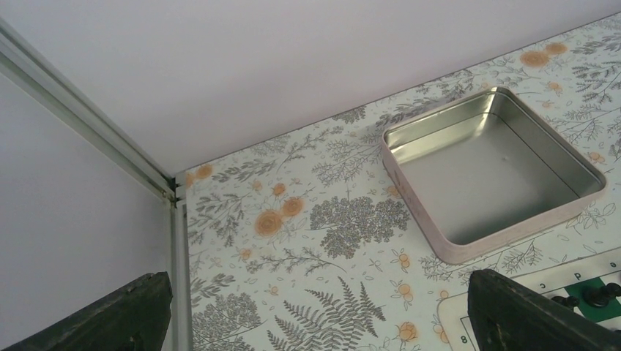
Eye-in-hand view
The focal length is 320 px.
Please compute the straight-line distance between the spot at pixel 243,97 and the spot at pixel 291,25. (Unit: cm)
approximately 12.8 cm
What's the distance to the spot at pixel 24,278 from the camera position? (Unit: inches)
approximately 11.1 in
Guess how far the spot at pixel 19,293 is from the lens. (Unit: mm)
approximately 273 mm
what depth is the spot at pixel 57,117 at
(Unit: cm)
approximately 38.3 cm
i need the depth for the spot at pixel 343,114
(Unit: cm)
approximately 52.9 cm
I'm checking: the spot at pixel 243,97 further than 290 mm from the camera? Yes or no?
yes
